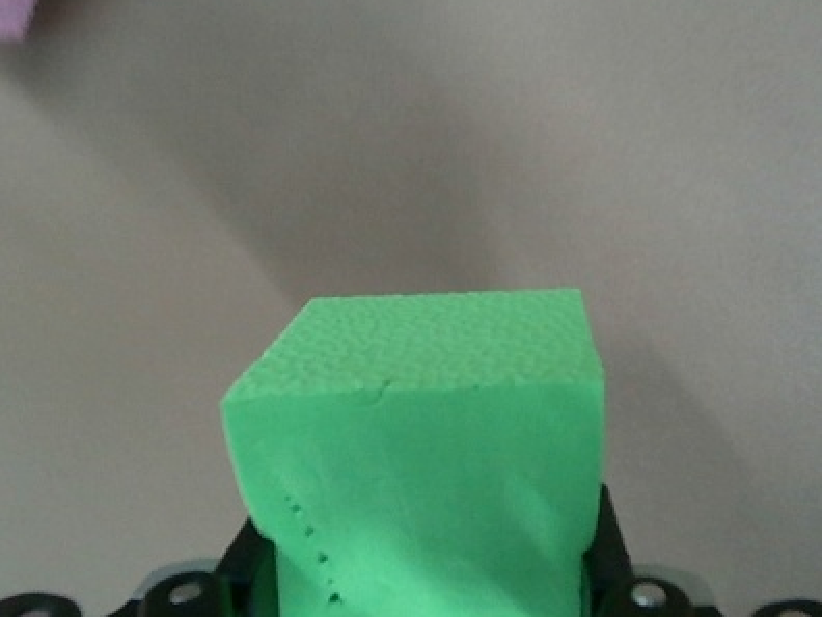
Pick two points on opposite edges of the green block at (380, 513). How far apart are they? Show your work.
Real size ≈ 5.5 cm
Edge pixels: (251, 515), (595, 511)
Size in the image = √((595 − 251)² + (515 − 511)²) = 344 px
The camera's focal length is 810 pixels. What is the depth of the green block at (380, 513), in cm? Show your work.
Depth = focal length × real size ÷ size in the image = 810 × 5.5 ÷ 344 = 13.0 cm
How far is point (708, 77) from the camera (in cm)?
22.9
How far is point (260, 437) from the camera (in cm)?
12.5
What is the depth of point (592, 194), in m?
0.242
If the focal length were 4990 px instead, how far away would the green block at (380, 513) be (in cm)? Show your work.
Depth = focal length × real size ÷ size in the image = 4990 × 5.5 ÷ 344 = 79.8 cm
